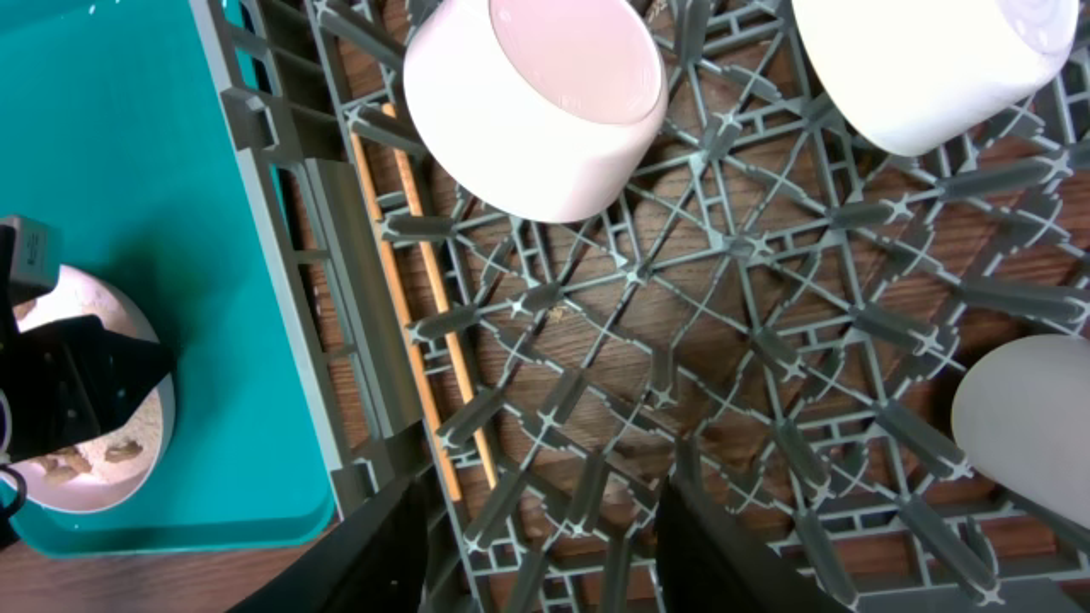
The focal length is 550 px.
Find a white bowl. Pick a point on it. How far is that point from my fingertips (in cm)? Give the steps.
Where the fingertips would meet: at (539, 507), depth ≈ 9.5 cm
White bowl: at (535, 75), depth ≈ 20.7 cm
Forward = object depth − fingertip depth = 20.7 − 9.5 = 11.2 cm
Right of the fingertips ≈ -0.2 cm
Down from the fingertips ≈ -12.1 cm
Distance = √(forward² + right² + down²) = √(11.2² + (-0.2)² + (-12.1)²) = 16.5 cm
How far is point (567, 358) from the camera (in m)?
0.337
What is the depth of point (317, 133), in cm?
31.8
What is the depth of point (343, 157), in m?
0.342
